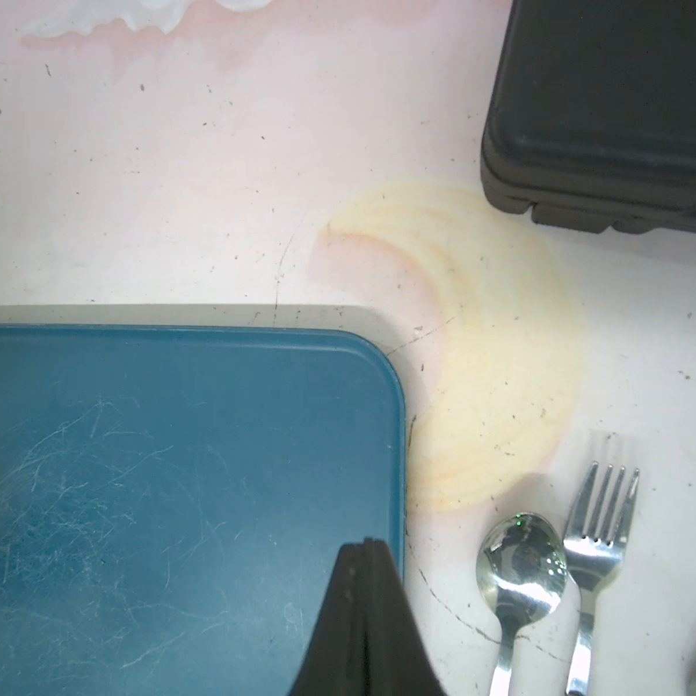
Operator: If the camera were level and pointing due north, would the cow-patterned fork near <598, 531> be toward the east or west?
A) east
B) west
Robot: A
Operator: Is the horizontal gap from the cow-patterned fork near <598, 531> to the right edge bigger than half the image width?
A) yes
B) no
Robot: B
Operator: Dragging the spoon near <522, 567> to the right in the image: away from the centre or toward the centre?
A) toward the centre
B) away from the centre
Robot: B
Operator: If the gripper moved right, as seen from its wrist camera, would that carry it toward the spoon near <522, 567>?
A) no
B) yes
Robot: B
